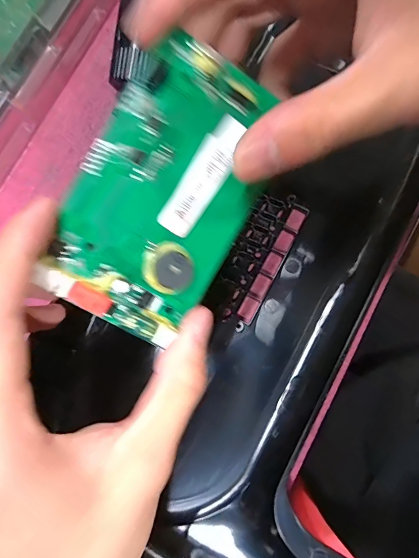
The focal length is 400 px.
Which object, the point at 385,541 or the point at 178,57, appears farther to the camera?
the point at 385,541

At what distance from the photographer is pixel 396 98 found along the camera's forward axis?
0.121m

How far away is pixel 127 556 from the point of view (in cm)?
13.0

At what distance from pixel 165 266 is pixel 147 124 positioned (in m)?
0.053

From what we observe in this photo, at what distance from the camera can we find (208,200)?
6.05 inches

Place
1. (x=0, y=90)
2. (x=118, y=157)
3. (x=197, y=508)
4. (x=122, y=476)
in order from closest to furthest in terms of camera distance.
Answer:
(x=122, y=476) < (x=118, y=157) < (x=197, y=508) < (x=0, y=90)

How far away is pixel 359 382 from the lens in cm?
40.3

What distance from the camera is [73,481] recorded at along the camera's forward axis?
0.115 meters

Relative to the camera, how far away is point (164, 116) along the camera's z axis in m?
0.148

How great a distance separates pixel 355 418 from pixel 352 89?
353 mm

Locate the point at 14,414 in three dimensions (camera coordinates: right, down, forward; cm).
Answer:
(-5.2, 3.6, 10.7)

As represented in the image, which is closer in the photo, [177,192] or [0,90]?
[177,192]

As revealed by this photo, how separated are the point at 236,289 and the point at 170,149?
10.7cm

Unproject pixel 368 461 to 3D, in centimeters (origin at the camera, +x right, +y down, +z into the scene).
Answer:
(15.4, 17.7, 38.8)

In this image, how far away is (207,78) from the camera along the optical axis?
15.0 centimetres

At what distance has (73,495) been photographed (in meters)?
0.115

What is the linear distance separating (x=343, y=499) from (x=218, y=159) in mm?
381

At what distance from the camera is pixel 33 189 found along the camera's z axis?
0.263 metres

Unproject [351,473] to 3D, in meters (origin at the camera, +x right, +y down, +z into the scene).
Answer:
(0.140, 0.191, 0.393)

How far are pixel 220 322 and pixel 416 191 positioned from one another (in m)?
0.142

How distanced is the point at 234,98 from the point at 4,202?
7.22 inches

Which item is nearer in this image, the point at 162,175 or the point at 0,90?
the point at 162,175

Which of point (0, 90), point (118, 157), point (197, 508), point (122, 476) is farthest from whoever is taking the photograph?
point (0, 90)
